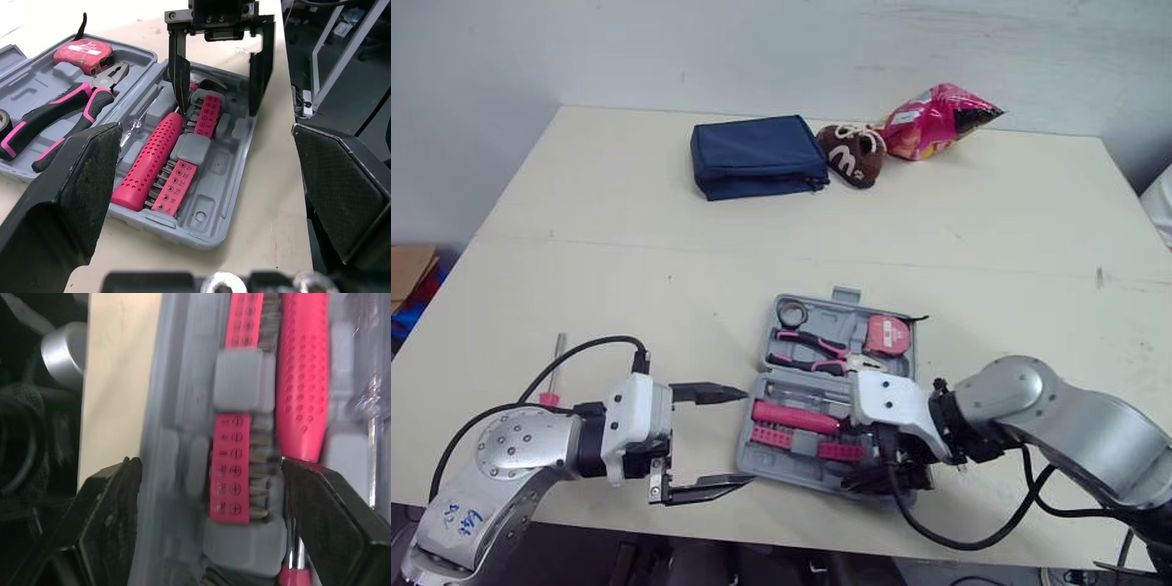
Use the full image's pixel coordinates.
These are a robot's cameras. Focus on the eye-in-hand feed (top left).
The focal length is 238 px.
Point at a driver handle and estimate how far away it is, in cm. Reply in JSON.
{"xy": [150, 158], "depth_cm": 18.5}
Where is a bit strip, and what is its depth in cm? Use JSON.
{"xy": [204, 116], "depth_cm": 22.4}
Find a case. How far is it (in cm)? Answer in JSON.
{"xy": [213, 183], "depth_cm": 18.8}
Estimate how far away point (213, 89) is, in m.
0.261
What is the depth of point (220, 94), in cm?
24.7
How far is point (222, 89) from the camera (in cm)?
26.3
